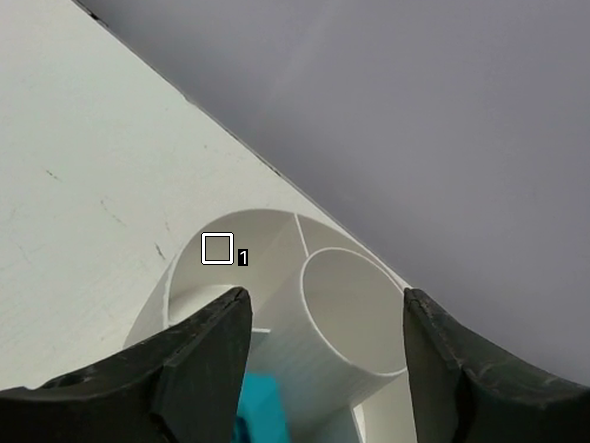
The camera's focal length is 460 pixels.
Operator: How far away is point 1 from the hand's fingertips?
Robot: 10.1 cm
